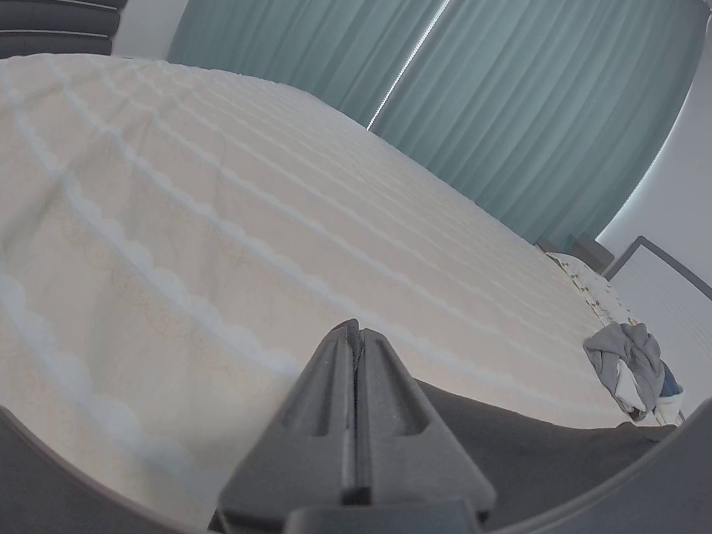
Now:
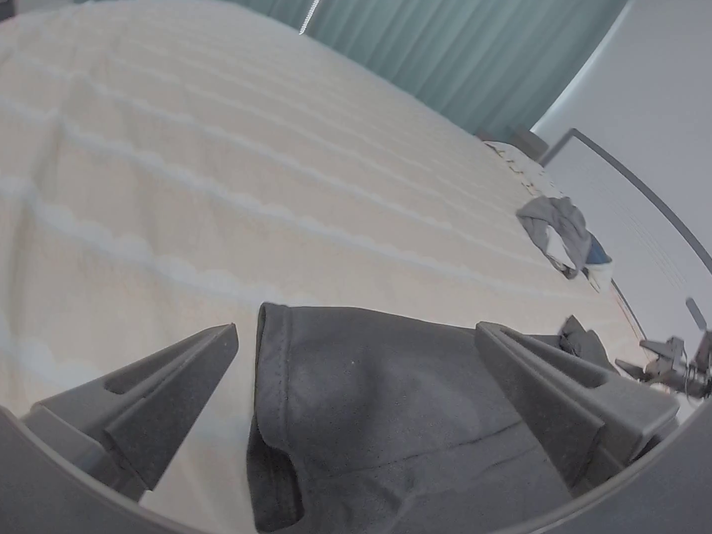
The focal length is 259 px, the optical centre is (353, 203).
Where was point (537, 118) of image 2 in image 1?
[602, 225]
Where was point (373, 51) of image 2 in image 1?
[436, 152]
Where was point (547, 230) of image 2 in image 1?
[617, 365]
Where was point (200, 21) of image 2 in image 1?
[266, 103]
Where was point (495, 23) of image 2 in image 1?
[558, 126]
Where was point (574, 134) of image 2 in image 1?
[641, 242]
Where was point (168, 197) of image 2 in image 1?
[139, 314]
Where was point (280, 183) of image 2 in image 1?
[296, 319]
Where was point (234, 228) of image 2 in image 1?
[211, 381]
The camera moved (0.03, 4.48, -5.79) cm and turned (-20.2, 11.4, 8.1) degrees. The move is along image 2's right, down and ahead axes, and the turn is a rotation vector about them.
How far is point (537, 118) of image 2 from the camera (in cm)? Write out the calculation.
In image 1: (602, 225)
Lens distortion: too large to triangulate
Depth ≈ 166.0 cm
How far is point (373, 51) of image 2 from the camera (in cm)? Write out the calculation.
In image 1: (436, 152)
Lens distortion: too large to triangulate
Depth ≈ 137.5 cm
